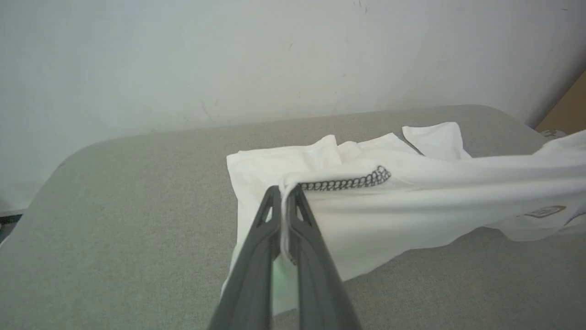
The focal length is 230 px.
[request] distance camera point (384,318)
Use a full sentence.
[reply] Measured from the camera, point (384,318) is 24.1 centimeters away.
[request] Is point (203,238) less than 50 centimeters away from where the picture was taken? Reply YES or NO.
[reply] YES
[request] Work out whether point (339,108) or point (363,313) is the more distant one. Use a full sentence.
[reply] Between point (339,108) and point (363,313), the object deeper in the scene is point (339,108).
